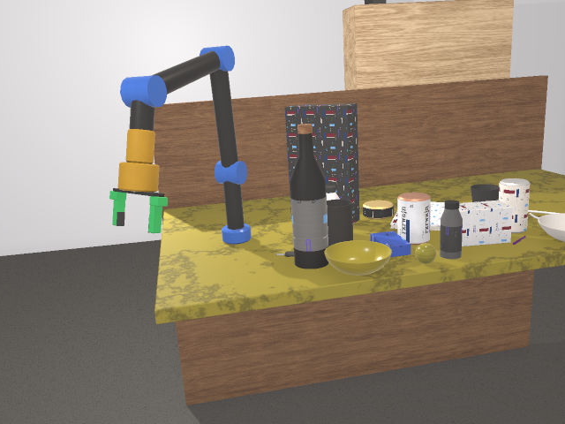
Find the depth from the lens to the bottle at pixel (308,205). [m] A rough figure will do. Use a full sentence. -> The depth of the bottle at pixel (308,205) is 1.1m.
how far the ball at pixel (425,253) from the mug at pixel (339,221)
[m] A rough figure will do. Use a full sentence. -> The distance from the ball at pixel (425,253) to the mug at pixel (339,221) is 0.2m.
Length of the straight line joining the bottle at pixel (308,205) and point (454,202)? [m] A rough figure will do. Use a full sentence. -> The direct distance between the bottle at pixel (308,205) and point (454,202) works out to 0.3m.
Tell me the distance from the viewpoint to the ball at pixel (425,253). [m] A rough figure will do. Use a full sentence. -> The estimated depth of the ball at pixel (425,253) from the camera is 1.1m.
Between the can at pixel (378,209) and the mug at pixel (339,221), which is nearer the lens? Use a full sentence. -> Comparing the mug at pixel (339,221) and the can at pixel (378,209), the smaller distance from the camera belongs to the mug.
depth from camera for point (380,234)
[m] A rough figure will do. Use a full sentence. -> In camera coordinates, point (380,234) has a depth of 1.2m.
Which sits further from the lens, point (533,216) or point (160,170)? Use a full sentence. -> As for point (160,170) and point (533,216), the farther away is point (160,170).
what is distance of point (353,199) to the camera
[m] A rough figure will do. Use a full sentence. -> Point (353,199) appears at a camera distance of 1.4m.
